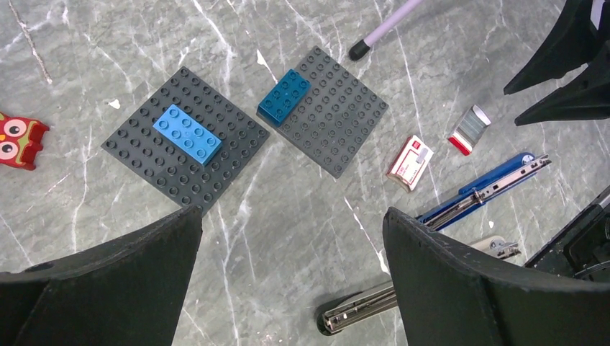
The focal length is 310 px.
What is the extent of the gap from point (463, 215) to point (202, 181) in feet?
1.056

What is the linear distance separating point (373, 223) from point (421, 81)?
8.85 inches

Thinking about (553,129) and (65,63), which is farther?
(553,129)

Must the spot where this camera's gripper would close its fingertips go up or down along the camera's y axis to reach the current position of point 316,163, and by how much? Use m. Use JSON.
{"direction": "up", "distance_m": 0.032}

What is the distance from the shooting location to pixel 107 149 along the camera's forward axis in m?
0.322

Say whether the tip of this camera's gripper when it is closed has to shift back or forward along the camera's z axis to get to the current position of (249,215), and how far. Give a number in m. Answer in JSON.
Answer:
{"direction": "forward", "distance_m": 0.204}

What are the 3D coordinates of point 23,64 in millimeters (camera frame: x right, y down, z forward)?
(-298, -117, 326)

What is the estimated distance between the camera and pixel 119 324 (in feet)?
0.274

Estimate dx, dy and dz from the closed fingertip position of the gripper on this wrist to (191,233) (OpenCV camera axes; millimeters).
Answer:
(-43, 8, -14)

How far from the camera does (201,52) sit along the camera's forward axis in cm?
37.8

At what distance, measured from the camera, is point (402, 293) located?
11.9 centimetres

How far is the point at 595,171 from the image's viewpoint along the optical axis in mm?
506

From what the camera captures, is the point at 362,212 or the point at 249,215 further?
the point at 362,212

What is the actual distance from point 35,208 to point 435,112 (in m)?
0.494

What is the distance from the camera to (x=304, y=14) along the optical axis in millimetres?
427

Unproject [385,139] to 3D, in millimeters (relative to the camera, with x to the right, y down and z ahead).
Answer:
(110, -48, 418)

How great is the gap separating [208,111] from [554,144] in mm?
533

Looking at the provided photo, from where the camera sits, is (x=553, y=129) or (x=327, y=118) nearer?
(x=327, y=118)

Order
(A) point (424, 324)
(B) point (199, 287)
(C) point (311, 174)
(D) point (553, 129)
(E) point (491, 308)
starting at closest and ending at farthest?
(E) point (491, 308) → (A) point (424, 324) → (B) point (199, 287) → (C) point (311, 174) → (D) point (553, 129)

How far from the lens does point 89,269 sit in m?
0.074

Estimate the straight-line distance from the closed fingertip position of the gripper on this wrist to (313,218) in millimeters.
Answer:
225

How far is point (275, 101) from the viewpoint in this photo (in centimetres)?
35.7

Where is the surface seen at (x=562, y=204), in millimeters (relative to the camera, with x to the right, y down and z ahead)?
(400, 45, 474)

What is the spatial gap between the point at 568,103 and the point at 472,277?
342 millimetres

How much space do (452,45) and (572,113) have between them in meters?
0.218

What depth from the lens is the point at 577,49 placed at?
313 mm

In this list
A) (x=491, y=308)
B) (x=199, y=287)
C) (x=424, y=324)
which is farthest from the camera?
(x=199, y=287)
